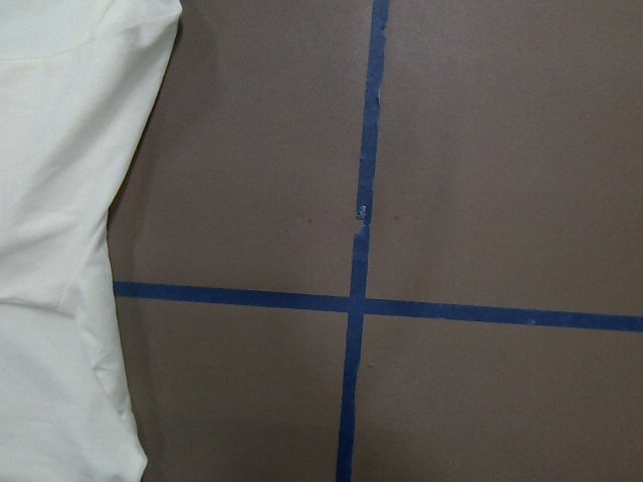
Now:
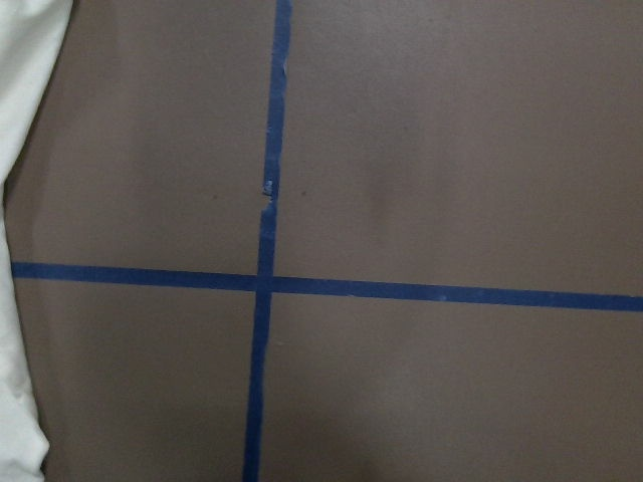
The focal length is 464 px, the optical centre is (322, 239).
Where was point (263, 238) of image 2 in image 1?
[356, 261]
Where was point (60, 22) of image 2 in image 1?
[165, 53]
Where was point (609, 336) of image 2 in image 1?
out of view
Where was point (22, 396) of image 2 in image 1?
[124, 412]
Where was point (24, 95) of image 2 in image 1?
[131, 123]
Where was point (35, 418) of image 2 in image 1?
[136, 434]
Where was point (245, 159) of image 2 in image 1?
[339, 184]
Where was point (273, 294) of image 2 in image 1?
[366, 316]
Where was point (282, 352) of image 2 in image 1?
[373, 373]
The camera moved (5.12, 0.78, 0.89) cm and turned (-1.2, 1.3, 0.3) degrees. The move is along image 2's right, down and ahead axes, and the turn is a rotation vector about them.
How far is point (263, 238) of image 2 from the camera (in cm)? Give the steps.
Match in image 1: (356, 261)
Lens distortion: small
Without the rotation = (356, 261) rotated by (1.2, -1.3, -0.3) degrees = (345, 251)
Shift in x = 345 − 263 = 82 px
Pixels from centre = 345 − 322 = 23 px
Depth = (focal length × move right − pixels from centre × move ahead) ÷ shift = (464 × 5.12 − 23 × 0.89) ÷ 82 = (2375.68 − 20.47) ÷ 82 = 2355.21 ÷ 82 = 28.7 cm
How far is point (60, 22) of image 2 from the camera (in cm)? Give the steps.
Match in image 1: (165, 53)
Lens distortion: small
Without the rotation = (165, 53) rotated by (1.2, -1.3, -0.3) degrees = (151, 41)
Shift in x = 151 − 60 = 91 px
Pixels from centre = 151 − 322 = -171 px
Depth = (focal length × move right − pixels from centre × move ahead) ÷ shift = (464 × 5.12 − (-171) × 0.89) ÷ 91 = (2375.68 − (-152.19)) ÷ 91 = 2527.87 ÷ 91 = 27.8 cm
